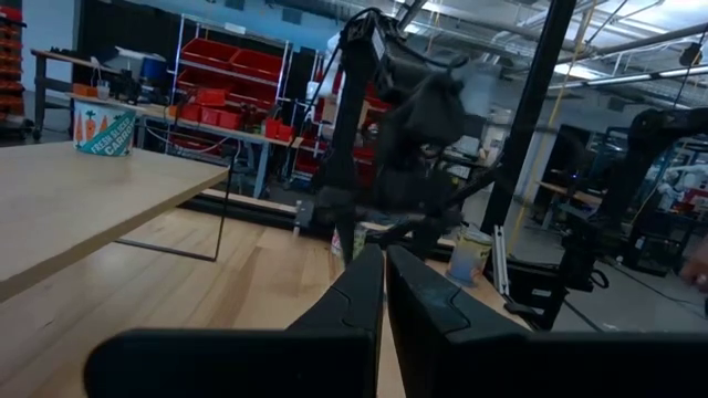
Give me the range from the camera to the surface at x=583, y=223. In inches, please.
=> Somewhere near 33.8 inches.
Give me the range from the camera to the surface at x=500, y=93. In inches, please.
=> Somewhere near 176.7 inches.
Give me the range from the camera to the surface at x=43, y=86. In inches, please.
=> Somewhere near 131.5 inches.
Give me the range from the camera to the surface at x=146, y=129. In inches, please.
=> Somewhere near 131.5 inches.
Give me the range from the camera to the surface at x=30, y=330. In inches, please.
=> Somewhere near 13.3 inches.
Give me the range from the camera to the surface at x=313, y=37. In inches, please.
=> Somewhere near 165.6 inches.
